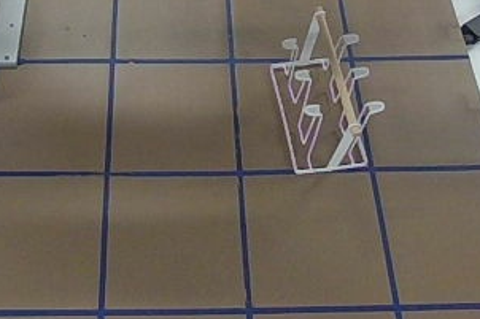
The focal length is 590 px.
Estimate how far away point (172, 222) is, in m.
1.016
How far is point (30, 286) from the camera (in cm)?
96.5
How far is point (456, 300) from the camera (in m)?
0.950
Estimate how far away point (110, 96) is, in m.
1.141
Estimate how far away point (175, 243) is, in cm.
100.0
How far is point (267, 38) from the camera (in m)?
1.200
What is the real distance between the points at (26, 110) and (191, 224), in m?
0.386
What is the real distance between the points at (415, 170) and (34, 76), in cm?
73.9
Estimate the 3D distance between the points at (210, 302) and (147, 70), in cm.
45.6
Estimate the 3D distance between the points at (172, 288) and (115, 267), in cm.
10.1
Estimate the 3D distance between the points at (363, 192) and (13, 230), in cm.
61.5
